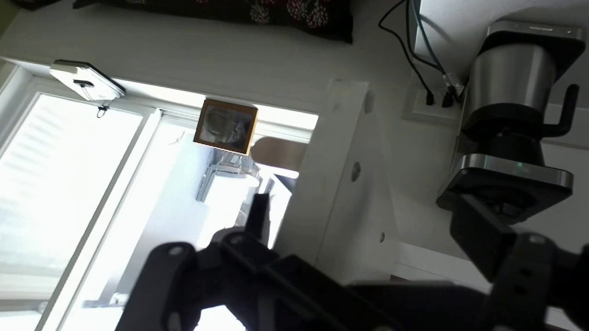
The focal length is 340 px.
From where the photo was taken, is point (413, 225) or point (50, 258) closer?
point (413, 225)

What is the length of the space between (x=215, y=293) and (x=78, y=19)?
1.58 meters

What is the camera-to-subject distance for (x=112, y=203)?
1074mm

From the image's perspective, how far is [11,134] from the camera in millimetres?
1269

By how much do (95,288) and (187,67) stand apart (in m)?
0.76

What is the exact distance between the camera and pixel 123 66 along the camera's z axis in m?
1.18

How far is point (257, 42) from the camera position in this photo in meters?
1.11

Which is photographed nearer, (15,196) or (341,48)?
(341,48)

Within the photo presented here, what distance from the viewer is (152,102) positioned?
3.982 ft

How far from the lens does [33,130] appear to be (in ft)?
4.29

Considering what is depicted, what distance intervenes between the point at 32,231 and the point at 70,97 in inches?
20.04

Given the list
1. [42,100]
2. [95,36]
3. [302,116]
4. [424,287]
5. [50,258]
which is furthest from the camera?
[42,100]

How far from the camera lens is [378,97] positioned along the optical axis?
0.96m

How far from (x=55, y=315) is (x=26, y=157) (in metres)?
0.64

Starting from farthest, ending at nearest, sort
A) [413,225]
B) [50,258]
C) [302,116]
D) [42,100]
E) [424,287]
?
[42,100]
[50,258]
[302,116]
[413,225]
[424,287]

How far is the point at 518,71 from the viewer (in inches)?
25.18

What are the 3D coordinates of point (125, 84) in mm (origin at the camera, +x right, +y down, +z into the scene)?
(-601, -288, 1183)

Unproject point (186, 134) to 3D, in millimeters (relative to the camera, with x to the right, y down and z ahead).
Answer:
(-396, -116, 1208)

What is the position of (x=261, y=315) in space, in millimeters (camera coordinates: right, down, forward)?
(-11, 44, 99)

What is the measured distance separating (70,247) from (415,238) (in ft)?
3.67

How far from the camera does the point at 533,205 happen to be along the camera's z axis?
1.985 ft

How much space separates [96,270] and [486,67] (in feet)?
3.87

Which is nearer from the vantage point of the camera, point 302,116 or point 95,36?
point 302,116
